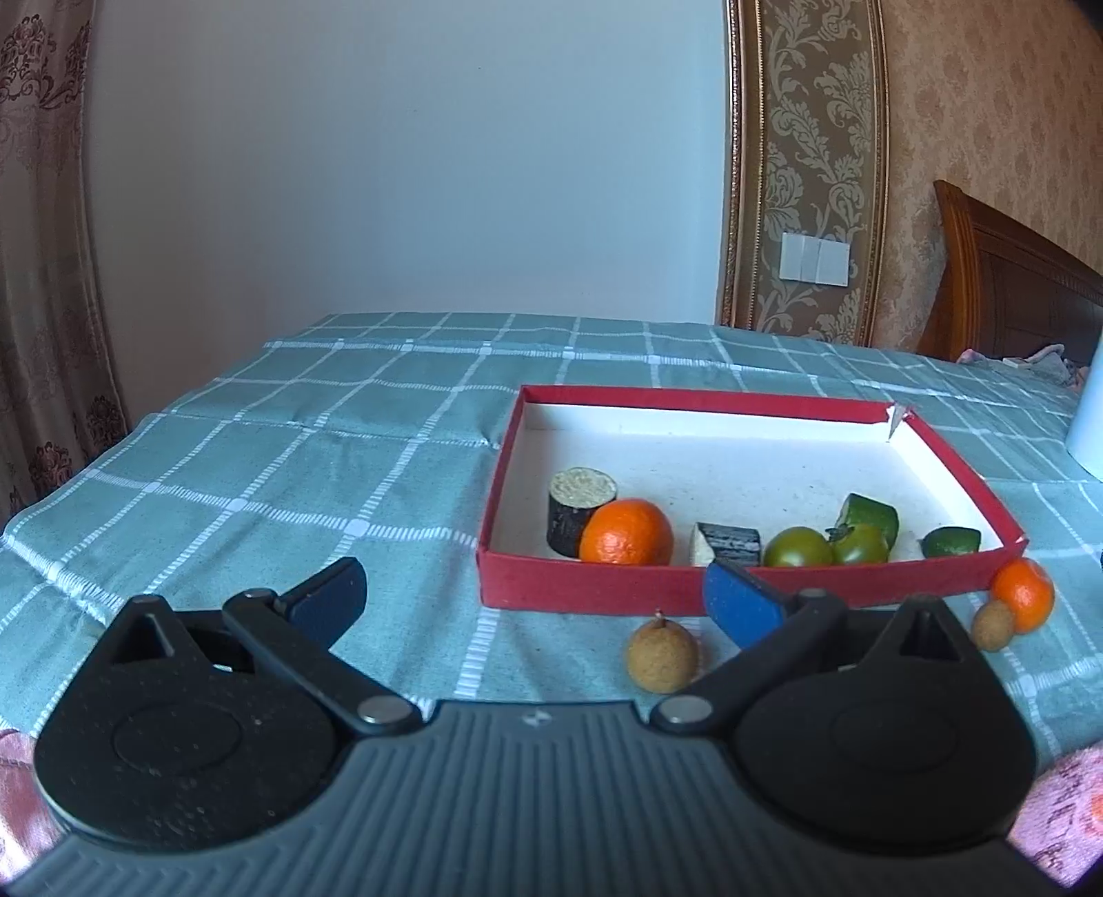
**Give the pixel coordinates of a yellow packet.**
I can't find the yellow packet in this picture.

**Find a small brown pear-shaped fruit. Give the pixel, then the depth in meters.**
(662,654), 0.17 metres

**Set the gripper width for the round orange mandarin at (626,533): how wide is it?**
Approximately 0.04 metres.

